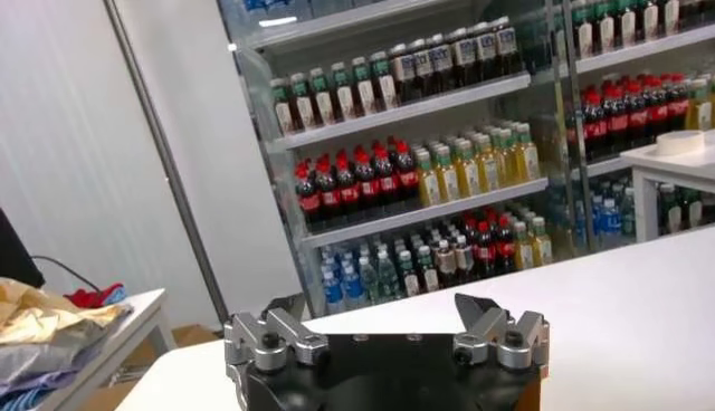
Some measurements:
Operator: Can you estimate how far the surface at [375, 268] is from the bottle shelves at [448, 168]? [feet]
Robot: 1.5
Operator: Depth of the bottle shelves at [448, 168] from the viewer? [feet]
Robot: 4.2
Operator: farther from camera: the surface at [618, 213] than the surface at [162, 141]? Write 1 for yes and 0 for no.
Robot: 0
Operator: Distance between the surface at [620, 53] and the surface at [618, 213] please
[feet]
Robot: 1.8
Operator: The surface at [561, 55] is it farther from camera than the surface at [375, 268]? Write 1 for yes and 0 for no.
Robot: 0
